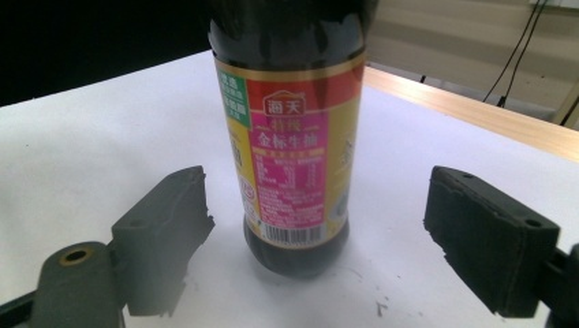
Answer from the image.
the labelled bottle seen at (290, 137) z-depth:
11.2 cm.
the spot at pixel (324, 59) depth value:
9.7 cm.
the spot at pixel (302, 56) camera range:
9.5 cm.
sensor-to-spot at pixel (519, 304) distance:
6.8 cm.
